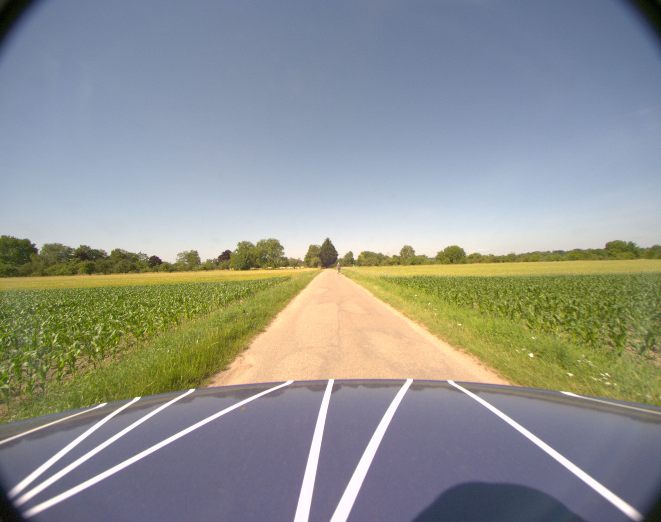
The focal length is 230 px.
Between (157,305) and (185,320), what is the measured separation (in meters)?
4.23

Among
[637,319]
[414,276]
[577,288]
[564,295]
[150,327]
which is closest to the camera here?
[150,327]

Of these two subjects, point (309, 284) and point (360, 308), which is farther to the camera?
point (309, 284)

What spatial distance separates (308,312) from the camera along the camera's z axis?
7.97m

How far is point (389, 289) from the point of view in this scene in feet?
40.4

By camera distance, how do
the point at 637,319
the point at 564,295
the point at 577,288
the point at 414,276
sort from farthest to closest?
the point at 414,276, the point at 577,288, the point at 564,295, the point at 637,319

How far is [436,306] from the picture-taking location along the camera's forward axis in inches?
335

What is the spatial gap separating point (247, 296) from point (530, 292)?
1474 cm

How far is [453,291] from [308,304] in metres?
8.19

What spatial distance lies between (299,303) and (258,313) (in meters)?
3.15

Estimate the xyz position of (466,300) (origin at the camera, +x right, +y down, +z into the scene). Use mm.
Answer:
(5363, 1451, 9238)

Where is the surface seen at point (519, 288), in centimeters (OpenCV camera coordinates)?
(1126, 151, 1392)

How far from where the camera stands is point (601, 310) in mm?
7154

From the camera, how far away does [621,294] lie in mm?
11337

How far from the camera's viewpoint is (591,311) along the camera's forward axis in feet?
24.4

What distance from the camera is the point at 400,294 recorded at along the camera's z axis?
33.6 feet

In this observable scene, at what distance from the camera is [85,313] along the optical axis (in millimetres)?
8981

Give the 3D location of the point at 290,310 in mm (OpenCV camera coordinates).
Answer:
(-1490, 1692, 8313)

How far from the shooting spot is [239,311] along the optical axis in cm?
747

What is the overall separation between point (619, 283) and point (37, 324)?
107 feet

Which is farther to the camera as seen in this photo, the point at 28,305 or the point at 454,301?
the point at 28,305

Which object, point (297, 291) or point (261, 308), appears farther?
point (297, 291)

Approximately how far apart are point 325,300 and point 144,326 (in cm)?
625
